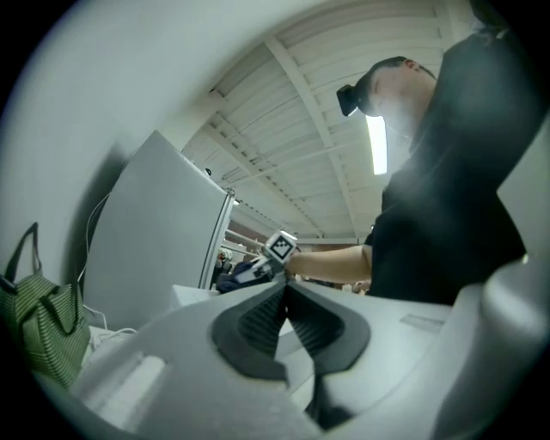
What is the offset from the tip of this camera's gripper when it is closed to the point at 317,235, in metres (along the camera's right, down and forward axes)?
(1.319, 0.559, 4.204)

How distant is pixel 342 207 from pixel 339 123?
7.215 ft

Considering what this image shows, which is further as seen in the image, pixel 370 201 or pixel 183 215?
pixel 370 201

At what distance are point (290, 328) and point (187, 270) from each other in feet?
1.704

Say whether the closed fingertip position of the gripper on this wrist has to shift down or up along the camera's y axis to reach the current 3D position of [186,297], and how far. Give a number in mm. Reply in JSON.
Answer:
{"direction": "down", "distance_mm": 142}

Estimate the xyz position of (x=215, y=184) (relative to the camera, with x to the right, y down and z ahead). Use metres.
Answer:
(-0.340, -0.181, 0.644)

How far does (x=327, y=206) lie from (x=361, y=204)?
0.844 metres

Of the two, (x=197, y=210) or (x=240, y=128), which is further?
(x=240, y=128)

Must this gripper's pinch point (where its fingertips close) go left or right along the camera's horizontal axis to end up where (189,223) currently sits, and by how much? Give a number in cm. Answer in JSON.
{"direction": "left", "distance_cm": 41.2}

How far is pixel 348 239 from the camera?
3.895 meters

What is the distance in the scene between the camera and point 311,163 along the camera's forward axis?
216.5 centimetres

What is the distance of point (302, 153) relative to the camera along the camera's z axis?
1.991 metres

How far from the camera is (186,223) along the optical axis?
0.506 metres

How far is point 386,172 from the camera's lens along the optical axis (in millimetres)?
1401

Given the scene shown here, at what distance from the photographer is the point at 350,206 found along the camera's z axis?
9.181 ft

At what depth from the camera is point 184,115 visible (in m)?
0.863

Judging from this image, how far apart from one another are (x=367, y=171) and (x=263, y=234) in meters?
3.590

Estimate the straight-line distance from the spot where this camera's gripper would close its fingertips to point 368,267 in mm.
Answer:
322

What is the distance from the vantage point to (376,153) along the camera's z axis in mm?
1214

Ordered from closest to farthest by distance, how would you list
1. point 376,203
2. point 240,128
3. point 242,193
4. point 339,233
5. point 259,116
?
point 259,116
point 240,128
point 376,203
point 242,193
point 339,233

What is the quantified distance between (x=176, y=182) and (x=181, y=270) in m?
0.384

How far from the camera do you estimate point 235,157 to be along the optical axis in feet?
6.824

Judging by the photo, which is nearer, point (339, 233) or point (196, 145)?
point (196, 145)

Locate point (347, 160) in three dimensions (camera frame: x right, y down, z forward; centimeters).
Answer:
(113.8, -95.8, 189.8)

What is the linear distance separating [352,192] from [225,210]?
8.883 ft

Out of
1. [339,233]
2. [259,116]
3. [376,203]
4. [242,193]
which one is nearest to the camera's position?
[259,116]

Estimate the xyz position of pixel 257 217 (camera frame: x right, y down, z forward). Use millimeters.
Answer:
(-706, -7, 4249)
